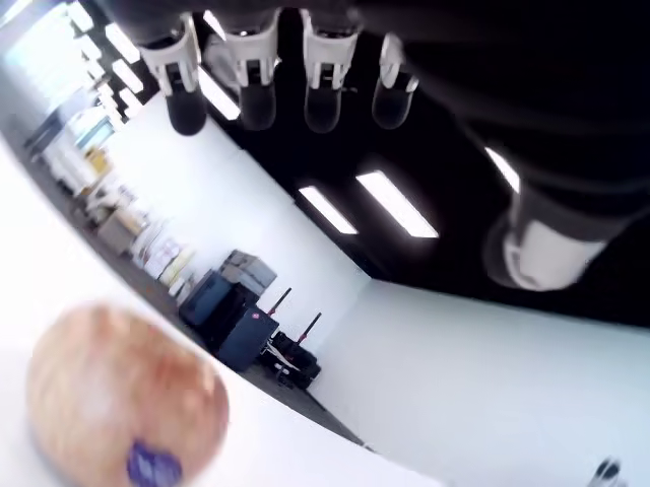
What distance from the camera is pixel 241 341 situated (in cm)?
426.2

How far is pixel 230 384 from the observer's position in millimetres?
511

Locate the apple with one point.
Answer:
(123,397)
